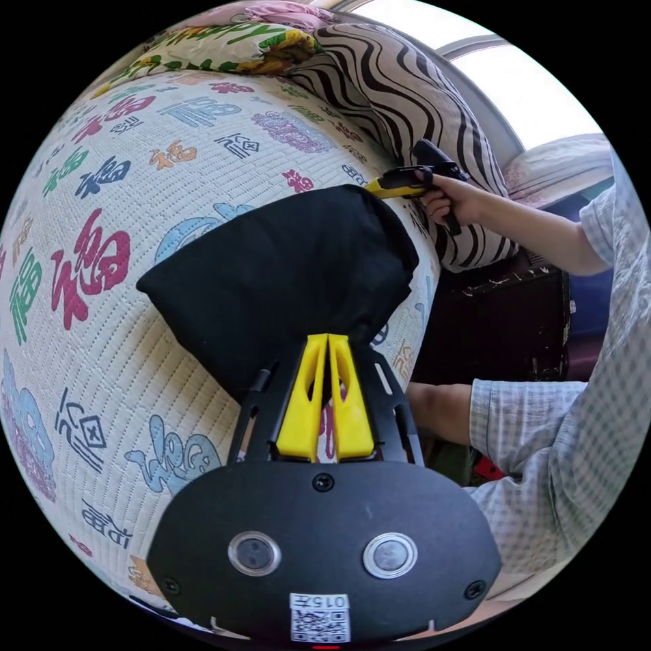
Of the spot at pixel (x=198, y=318) and the spot at pixel (x=228, y=254), the camera is closer to the spot at pixel (x=198, y=318).
Of the spot at pixel (x=192, y=346) and the spot at pixel (x=438, y=335), the camera is closer to the spot at pixel (x=192, y=346).
Of the spot at pixel (x=246, y=185) and the spot at pixel (x=254, y=309), the camera is closer to the spot at pixel (x=254, y=309).
Seen from the camera, the spot at pixel (x=348, y=449) lies at a depth of 6 cm.
The estimated distance from the spot at pixel (x=438, y=335) to the spot at pixel (x=192, y=346) is 69 cm.
The 3D distance between the spot at pixel (x=246, y=185) and the spot at pixel (x=348, y=449) comes to 30 cm.
